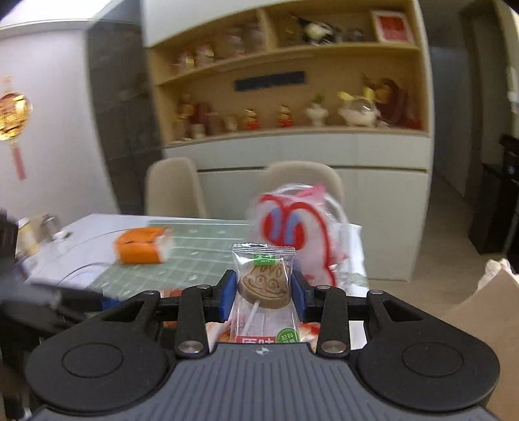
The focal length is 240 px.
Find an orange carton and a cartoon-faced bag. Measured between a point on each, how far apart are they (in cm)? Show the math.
Orange carton: pixel (138, 246), depth ≈ 59.6 cm
Cartoon-faced bag: pixel (301, 217), depth ≈ 37.2 cm
Gap in the image plane ≈ 40.5 cm
Depth gap = 59.6 − 37.2 = 22.4 cm
Straight-line distance = √(gap in the image plane² + depth gap²) = √(40.5² + 22.4²) = 46.3 cm
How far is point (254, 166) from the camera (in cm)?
141.1
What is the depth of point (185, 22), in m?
1.114
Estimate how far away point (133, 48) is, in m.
1.334
